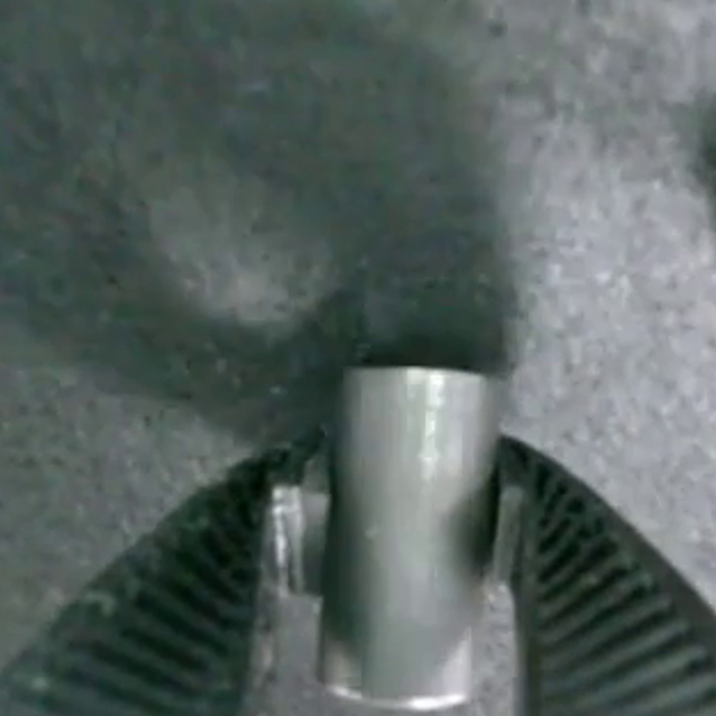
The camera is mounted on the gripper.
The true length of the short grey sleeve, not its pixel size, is 4 cm.
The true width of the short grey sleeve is 2 cm.
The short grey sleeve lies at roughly 12 cm from the camera.
